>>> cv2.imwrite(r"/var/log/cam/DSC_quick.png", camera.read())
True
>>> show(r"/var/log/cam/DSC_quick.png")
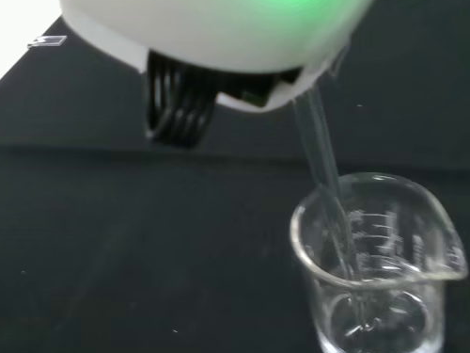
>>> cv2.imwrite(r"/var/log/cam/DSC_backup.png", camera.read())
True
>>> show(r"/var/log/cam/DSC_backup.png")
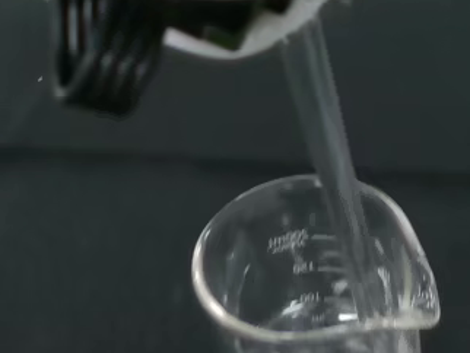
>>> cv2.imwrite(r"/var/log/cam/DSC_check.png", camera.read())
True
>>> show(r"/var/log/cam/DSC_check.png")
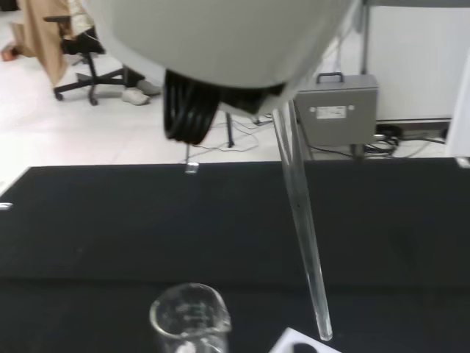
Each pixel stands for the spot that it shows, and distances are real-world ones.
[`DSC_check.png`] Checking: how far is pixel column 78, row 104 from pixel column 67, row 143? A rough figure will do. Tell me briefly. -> I get 76 cm.
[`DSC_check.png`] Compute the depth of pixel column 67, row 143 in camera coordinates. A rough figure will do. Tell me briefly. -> Roughly 293 cm.
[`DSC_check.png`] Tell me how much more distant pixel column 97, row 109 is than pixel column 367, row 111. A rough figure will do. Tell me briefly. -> Depth difference is 114 cm.
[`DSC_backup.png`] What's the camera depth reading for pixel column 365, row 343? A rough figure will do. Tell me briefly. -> Looks like 26 cm.
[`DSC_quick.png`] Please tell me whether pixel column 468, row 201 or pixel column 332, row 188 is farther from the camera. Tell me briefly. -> The more distant is pixel column 468, row 201.
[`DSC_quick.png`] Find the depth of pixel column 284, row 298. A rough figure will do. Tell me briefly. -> 35 cm or so.
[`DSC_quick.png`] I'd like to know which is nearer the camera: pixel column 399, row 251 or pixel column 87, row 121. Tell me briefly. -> Pixel column 399, row 251, I think.
